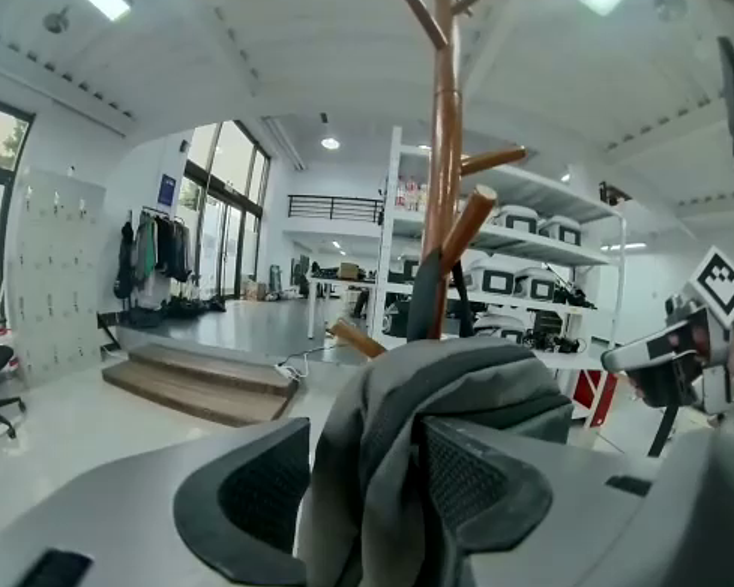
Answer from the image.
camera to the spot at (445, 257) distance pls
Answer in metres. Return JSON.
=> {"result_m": 0.18}
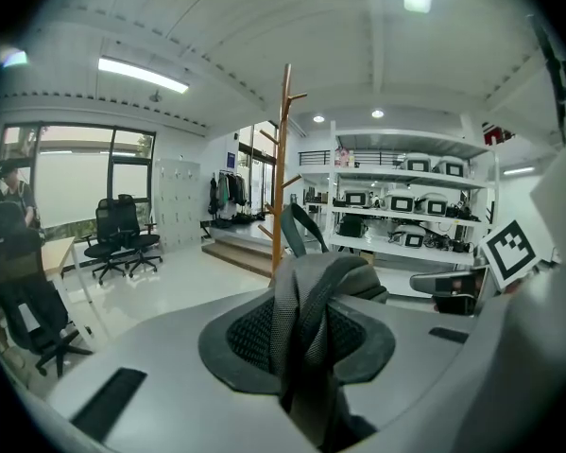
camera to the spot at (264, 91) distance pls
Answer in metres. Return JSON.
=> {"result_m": 1.78}
